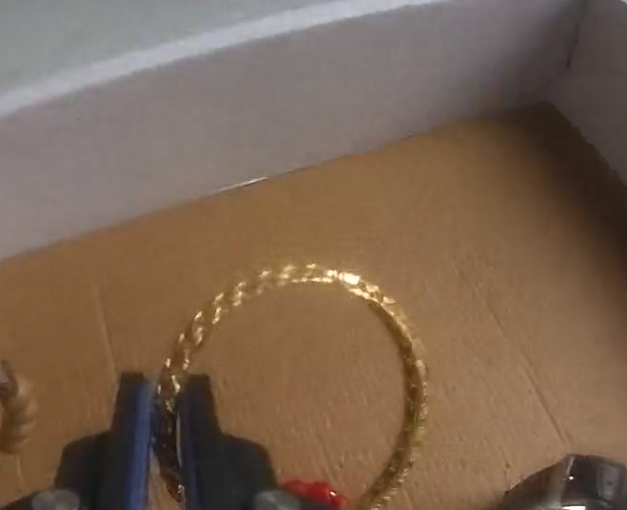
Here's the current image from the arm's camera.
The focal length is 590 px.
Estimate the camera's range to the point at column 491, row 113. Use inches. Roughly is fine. It's 15 in away.
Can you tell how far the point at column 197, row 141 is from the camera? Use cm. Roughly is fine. Around 30 cm.
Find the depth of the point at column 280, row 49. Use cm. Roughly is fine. 28 cm, roughly.
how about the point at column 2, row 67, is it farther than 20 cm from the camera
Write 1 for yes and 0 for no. 1
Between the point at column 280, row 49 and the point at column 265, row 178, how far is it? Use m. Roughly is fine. Around 0.09 m.
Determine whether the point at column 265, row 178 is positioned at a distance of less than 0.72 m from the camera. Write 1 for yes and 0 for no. 1
